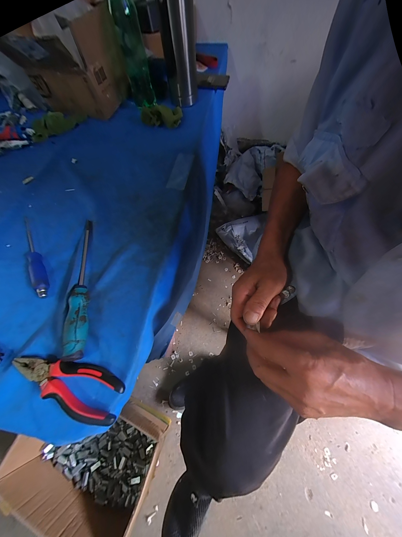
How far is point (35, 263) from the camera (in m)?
0.32
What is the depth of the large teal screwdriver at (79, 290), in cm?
30.0
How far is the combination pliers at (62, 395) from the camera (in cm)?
24.4
